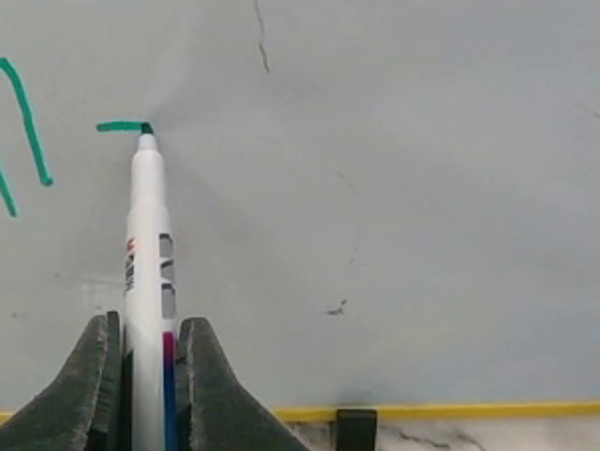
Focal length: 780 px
Range to the white marker at column 146, row 250 (metres)? Format: JSON
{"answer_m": 0.157}
I want to know how far the spot at pixel column 307, row 88 is from the camera. Use metres. Format: JSON
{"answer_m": 0.195}
Camera-to-spot at pixel column 216, row 160 range (metres)? Format: JSON
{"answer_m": 0.205}
Give an estimate of the distance between the white marker at column 146, row 250 and the spot at pixel column 58, row 252. Use metres. Format: JSON
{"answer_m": 0.075}
What's the distance from my viewpoint to the spot at pixel column 531, row 62 (metres)? Format: JSON
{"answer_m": 0.195}
What distance is the spot at pixel column 58, row 252 from the camera at (metres)? Format: JSON
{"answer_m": 0.221}
